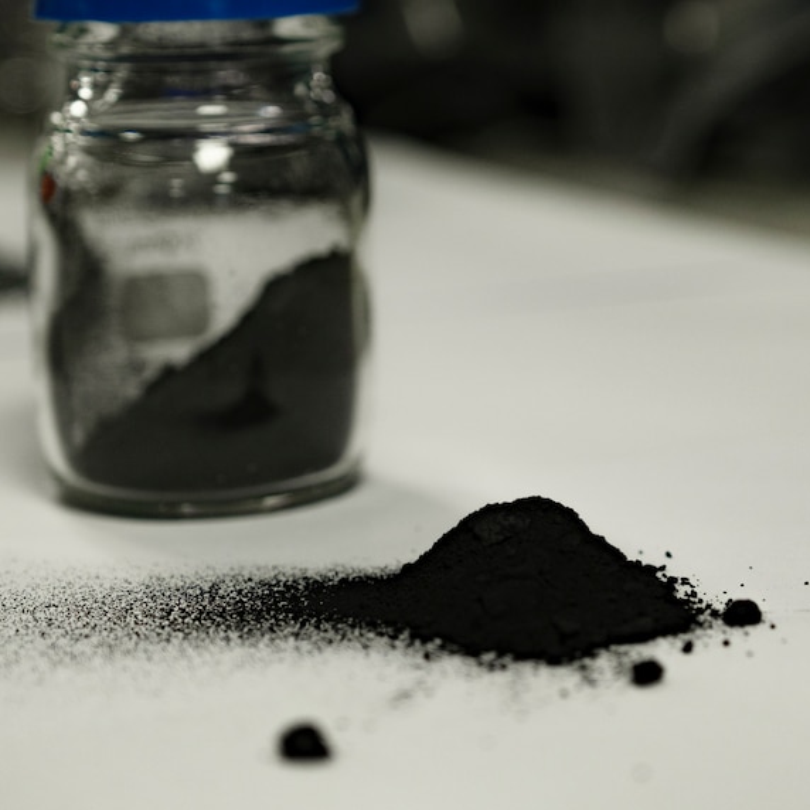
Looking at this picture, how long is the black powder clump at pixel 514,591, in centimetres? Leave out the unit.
5.8
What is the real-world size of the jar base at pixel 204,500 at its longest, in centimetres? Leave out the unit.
5.0
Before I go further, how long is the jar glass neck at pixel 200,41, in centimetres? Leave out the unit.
4.8
